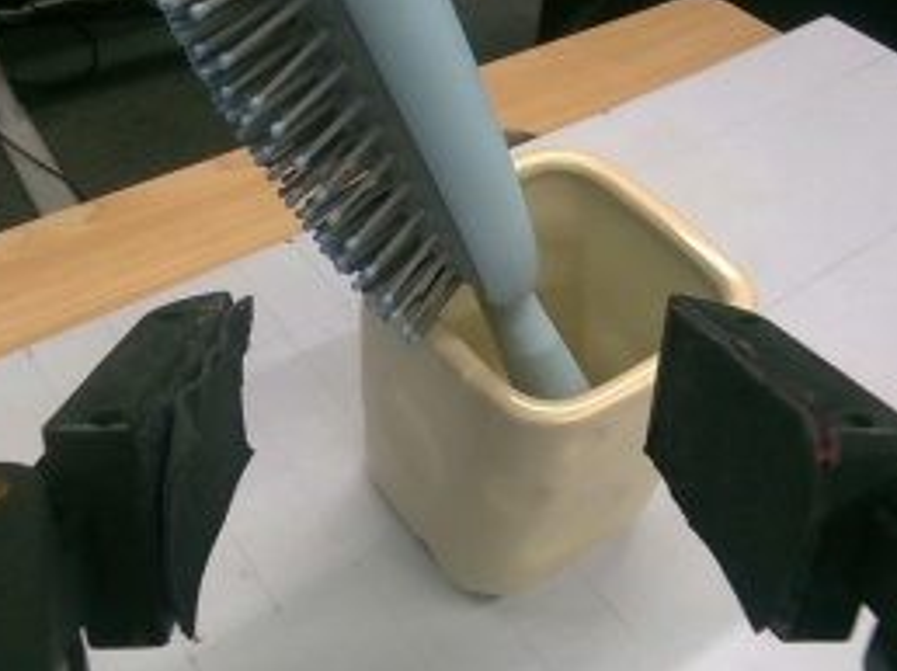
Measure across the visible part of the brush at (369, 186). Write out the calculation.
Actual size ≈ 3.8 cm
Edge pixels: (302, 221), (495, 124)
Apparent size = √((495 − 302)² + (221 − 124)²) = 216 px
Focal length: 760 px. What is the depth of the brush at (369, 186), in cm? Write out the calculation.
Depth = focal length × actual size ÷ apparent size = 760 × 3.8 ÷ 216 = 13.4 cm
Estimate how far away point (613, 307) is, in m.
0.234
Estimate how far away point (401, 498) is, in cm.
24.5
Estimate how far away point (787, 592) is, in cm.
8.4
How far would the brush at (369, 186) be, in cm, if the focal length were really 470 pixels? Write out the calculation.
Depth = focal length × actual size ÷ apparent size = 470 × 3.8 ÷ 216 = 8.3 cm
